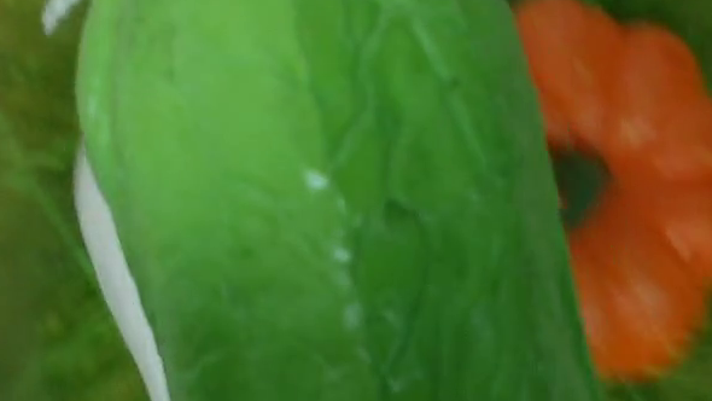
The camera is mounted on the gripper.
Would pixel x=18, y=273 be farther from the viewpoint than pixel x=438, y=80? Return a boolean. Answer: true
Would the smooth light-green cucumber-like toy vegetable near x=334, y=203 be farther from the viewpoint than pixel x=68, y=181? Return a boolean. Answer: false
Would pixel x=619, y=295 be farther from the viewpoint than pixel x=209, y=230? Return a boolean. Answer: true
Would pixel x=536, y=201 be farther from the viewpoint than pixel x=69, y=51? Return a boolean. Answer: false
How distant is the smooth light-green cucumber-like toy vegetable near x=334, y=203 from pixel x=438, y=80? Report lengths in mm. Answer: 15 mm
